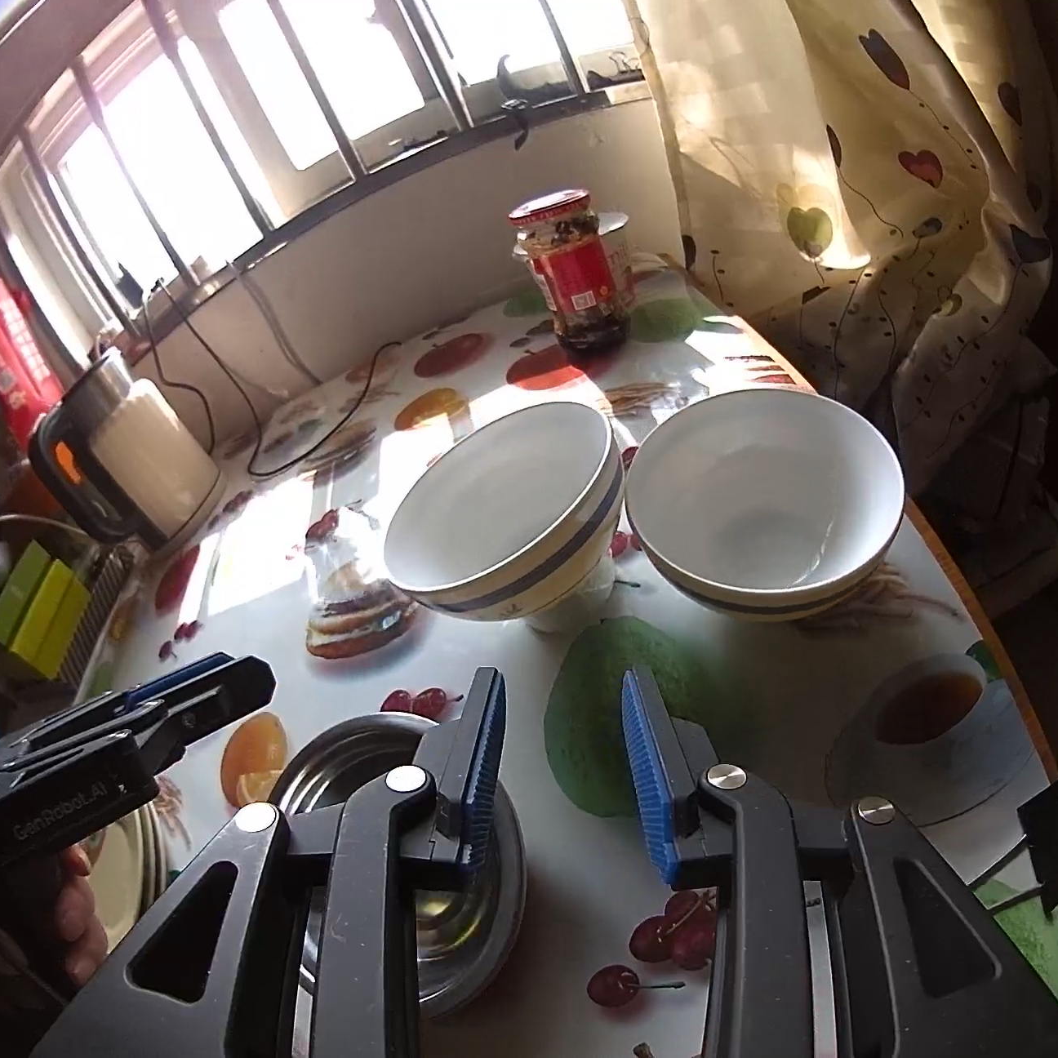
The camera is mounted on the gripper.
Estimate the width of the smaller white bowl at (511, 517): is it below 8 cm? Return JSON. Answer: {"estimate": false}
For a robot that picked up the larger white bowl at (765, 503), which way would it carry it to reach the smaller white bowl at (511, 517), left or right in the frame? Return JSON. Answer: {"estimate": "left"}
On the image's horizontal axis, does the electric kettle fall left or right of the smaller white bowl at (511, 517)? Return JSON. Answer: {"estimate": "left"}
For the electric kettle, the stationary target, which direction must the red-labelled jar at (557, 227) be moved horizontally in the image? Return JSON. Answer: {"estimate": "left"}
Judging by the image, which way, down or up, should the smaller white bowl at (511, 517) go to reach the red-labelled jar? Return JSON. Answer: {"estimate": "up"}
